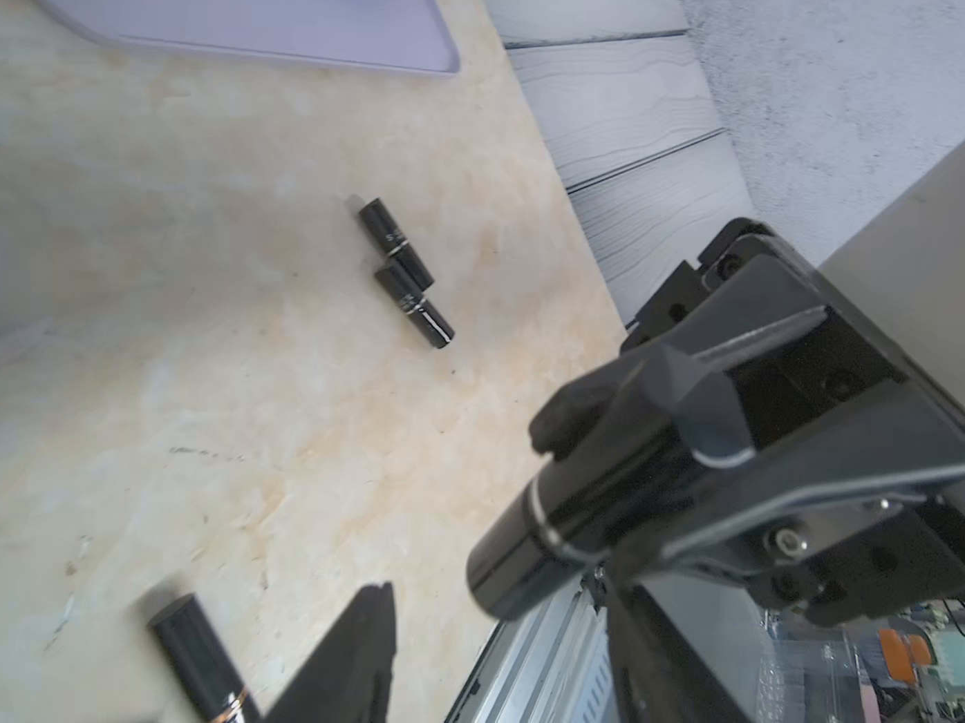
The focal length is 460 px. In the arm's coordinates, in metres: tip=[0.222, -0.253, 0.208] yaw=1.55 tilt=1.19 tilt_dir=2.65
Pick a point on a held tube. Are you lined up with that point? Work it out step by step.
Held tube: at (517, 550)
Where the gripper would land if lowered straight down: (172, 604)
Error right in the picture ~ 0.001 m
Error up in the picture ~ 0.008 m
Picture right, in the arm's axes = (cos(yaw), sin(yaw)) = (cos(1.55), sin(1.55)) = (0.021, 1.000)
Picture up, in the arm's axes = (-sin(yaw), cos(yaw)) = (-1.000, 0.021)
Move = error right * picture right + error up * picture up = 0.001 * (0.021, 1.000) + 0.008 * (-1.000, 0.021) = (-0.008, 0.001) m
Goal = tip + move = (0.222, -0.253) + (-0.008, 0.001) = (0.214, -0.252) m
Distance to move = sqrt((-0.008)**2 + 0.001**2) = 0.008 m
Lined up (within 0.02 m)? 0.008 < 0.02, so yes
